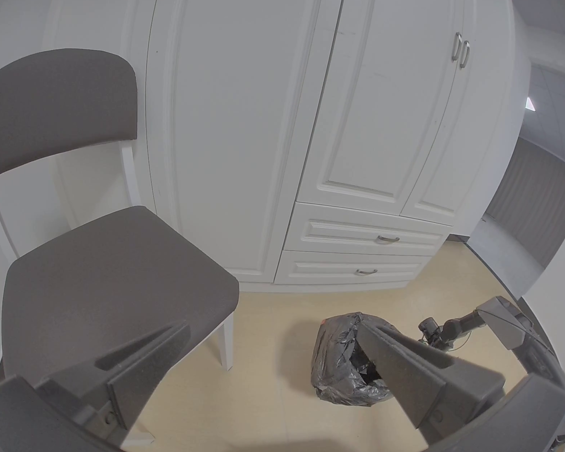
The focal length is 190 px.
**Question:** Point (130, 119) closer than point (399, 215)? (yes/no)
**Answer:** Yes.

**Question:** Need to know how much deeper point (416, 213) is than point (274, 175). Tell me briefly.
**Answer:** The depth gap between point (274, 175) and the farther point (416, 213) is 5.8 inches.

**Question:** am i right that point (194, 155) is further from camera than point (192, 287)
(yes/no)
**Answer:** Yes.

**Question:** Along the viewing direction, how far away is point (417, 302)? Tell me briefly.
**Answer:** Looking through the camera, point (417, 302) is about 34.4 inches away.

